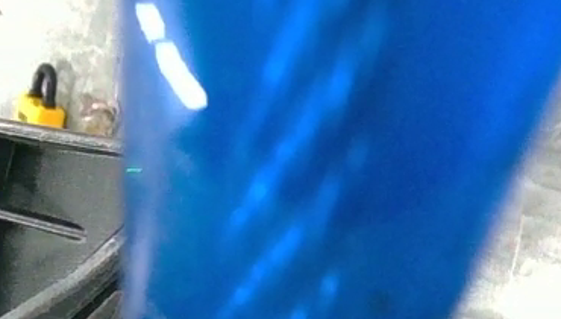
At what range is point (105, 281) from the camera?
15.5 centimetres

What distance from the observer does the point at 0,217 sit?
0.18 metres

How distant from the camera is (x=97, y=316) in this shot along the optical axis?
12.1 centimetres

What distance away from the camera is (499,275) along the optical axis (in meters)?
0.25

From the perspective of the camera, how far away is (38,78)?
1.568ft

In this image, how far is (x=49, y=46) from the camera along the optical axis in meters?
0.49

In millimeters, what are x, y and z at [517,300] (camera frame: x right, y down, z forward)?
(87, 52, 249)

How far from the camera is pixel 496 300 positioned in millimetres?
255

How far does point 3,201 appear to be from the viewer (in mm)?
186

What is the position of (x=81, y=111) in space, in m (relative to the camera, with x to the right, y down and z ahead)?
(-0.142, -0.034, 0.461)

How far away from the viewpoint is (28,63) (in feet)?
1.68
